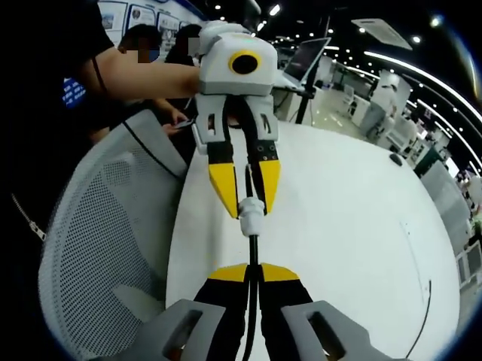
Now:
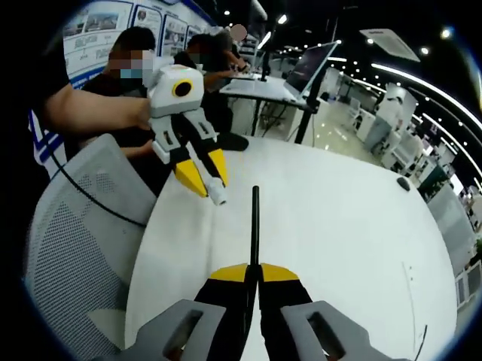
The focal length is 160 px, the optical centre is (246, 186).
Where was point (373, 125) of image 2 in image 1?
[368, 111]
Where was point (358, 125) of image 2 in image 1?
[353, 111]
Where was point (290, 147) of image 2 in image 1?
[291, 127]
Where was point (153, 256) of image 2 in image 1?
[195, 208]
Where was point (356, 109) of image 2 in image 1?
[350, 95]
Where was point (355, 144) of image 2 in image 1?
[351, 128]
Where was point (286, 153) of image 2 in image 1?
[288, 132]
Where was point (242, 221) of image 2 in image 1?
hidden
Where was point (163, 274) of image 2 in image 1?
[207, 222]
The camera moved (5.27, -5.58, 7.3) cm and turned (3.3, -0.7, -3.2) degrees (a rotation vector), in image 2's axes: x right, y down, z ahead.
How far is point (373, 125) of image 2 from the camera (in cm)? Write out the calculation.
In image 1: (368, 111)
Lens distortion: too large to triangulate
Depth: about 253.3 cm
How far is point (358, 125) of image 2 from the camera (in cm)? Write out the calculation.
In image 1: (353, 111)
Lens distortion: too large to triangulate
Depth: about 321.3 cm
